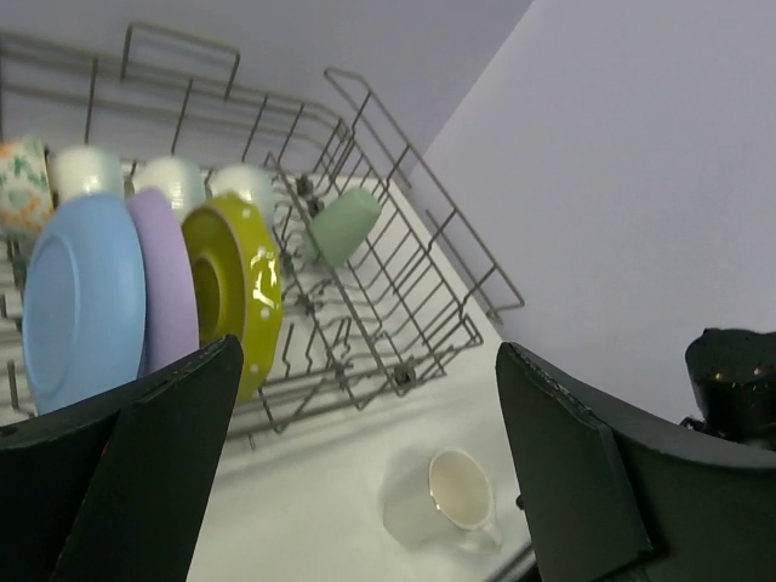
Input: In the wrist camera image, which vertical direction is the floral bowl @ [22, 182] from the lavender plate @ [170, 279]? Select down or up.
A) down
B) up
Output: B
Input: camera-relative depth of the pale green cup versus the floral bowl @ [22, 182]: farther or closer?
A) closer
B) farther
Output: B
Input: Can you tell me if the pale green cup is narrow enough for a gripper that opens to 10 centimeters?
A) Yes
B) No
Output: A
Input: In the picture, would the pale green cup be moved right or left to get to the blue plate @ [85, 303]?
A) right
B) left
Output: B
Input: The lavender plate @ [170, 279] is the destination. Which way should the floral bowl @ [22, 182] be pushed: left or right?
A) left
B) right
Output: B
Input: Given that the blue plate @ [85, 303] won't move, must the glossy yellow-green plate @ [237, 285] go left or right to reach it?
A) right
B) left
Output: B
